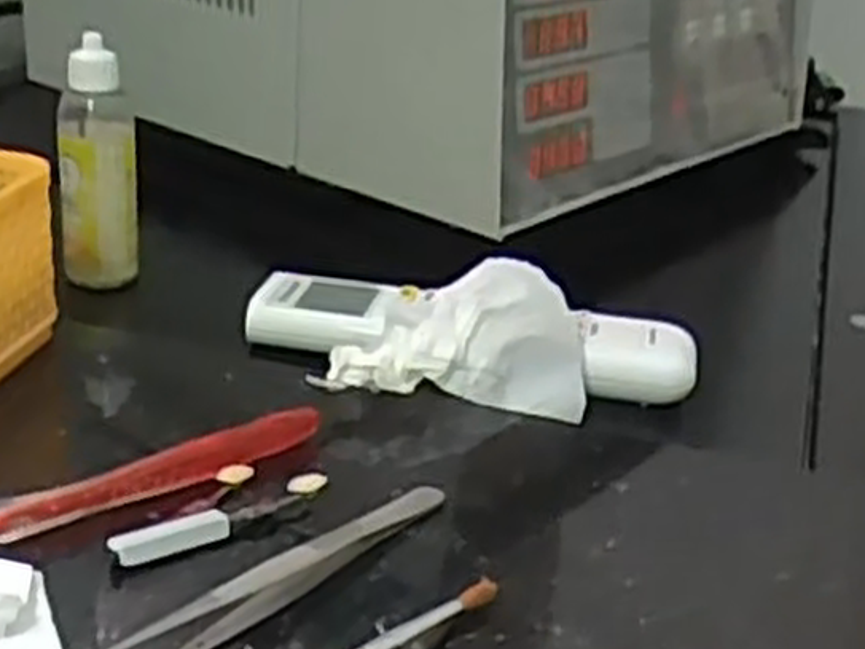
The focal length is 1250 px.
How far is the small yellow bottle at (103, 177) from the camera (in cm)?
54.4
